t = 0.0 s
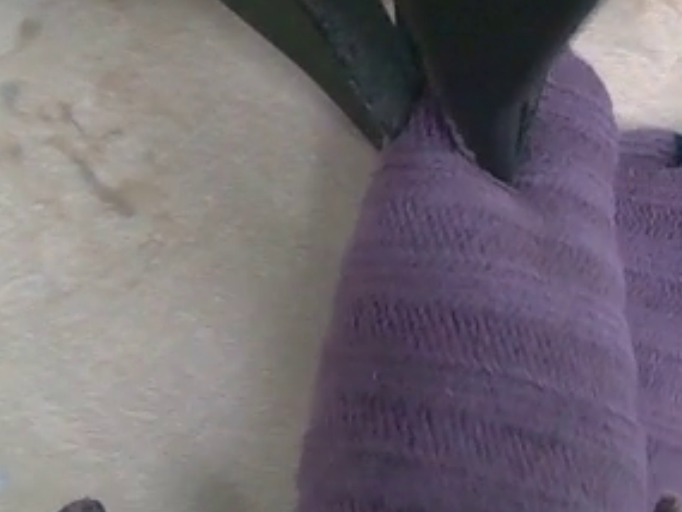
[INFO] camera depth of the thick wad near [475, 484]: 10.6 centimeters.
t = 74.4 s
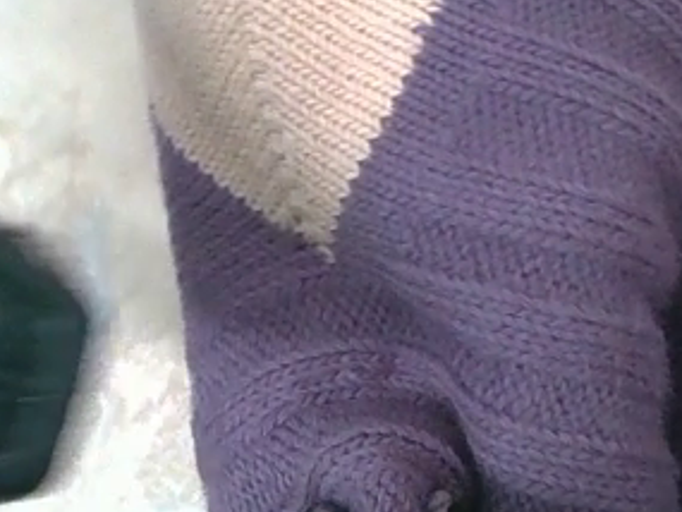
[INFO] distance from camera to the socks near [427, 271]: 9.3 centimeters.
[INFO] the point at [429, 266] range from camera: 9.3 centimeters.
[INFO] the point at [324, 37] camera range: 9.7 centimeters.
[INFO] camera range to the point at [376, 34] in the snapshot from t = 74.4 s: 9.5 centimeters.
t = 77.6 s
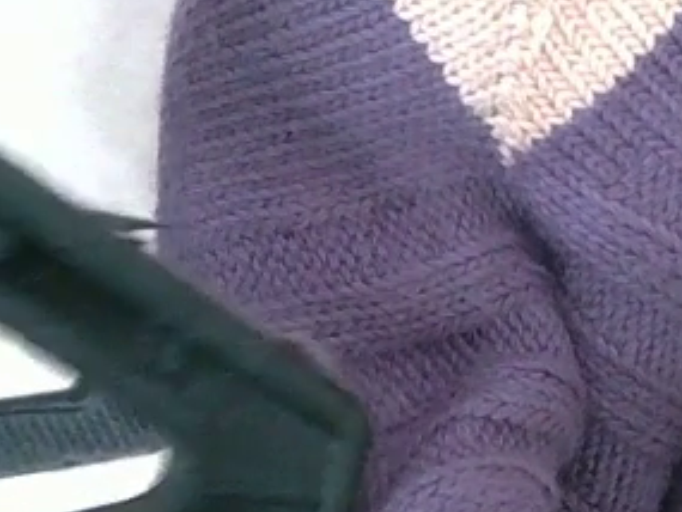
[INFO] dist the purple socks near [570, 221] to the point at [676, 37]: 2.0 centimeters.
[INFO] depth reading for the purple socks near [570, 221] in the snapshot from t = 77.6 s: 9.2 centimeters.
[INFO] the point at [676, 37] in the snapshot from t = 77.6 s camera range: 8.8 centimeters.
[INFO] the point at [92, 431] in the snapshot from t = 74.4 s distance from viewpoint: 17.8 centimeters.
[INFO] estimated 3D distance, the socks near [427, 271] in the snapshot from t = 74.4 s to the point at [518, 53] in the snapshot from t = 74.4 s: 2.3 centimeters.
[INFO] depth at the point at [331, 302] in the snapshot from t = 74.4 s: 10.0 centimeters.
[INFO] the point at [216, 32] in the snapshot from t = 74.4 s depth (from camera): 9.9 centimeters.
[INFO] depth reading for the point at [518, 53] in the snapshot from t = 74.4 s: 9.1 centimeters.
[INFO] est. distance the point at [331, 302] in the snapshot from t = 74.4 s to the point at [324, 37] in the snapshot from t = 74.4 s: 2.8 centimeters.
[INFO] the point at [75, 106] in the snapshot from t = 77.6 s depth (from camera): 17.9 centimeters.
